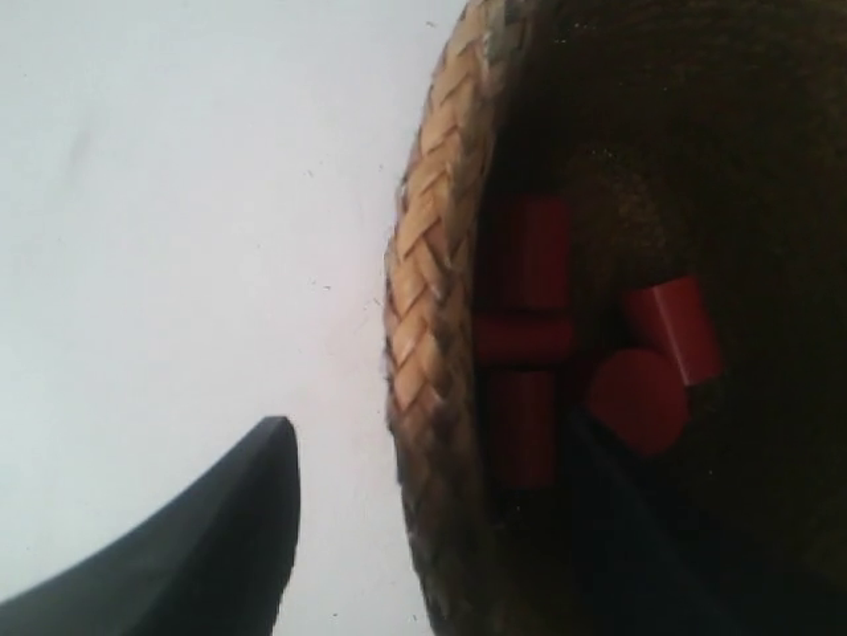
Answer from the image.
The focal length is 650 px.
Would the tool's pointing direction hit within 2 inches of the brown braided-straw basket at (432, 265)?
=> yes
